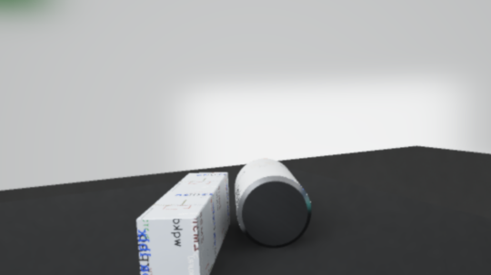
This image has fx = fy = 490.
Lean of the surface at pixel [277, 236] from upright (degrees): 0
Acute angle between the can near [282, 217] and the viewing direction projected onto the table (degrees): 2
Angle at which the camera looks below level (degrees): 5
